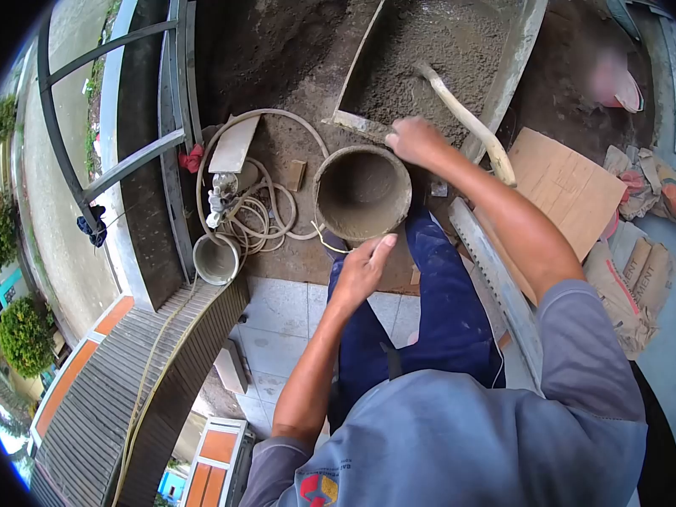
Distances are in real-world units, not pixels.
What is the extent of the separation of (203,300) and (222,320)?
16.0cm

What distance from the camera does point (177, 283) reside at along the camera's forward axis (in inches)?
44.05

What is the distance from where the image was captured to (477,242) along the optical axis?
2.855 feet

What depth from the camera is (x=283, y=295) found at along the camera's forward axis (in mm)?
1433

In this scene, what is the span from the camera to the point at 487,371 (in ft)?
1.307

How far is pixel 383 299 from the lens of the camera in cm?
136.3

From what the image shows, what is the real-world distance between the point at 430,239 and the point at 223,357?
1.635m

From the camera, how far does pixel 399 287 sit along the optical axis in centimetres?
129.9

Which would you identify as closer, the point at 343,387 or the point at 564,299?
the point at 564,299

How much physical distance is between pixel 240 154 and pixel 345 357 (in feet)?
2.601

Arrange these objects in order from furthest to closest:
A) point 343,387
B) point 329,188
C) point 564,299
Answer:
point 329,188 > point 343,387 > point 564,299

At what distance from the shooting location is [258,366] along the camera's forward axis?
6.058 ft

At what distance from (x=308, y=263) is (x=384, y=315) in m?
0.506

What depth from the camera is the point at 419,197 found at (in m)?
0.993

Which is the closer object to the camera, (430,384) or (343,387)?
(430,384)

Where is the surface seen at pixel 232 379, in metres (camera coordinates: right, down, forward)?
(-0.848, 0.971, 1.738)

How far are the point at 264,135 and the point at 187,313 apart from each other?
0.846 meters

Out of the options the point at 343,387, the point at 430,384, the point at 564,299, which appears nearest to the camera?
the point at 564,299

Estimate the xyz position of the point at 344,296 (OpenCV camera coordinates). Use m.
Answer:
(0.010, 0.067, 0.404)

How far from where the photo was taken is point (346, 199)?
1.087 metres

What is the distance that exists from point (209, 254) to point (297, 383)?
42.90 inches

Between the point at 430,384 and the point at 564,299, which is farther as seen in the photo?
the point at 430,384

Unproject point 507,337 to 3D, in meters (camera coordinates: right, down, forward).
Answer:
(0.611, 0.304, 0.761)
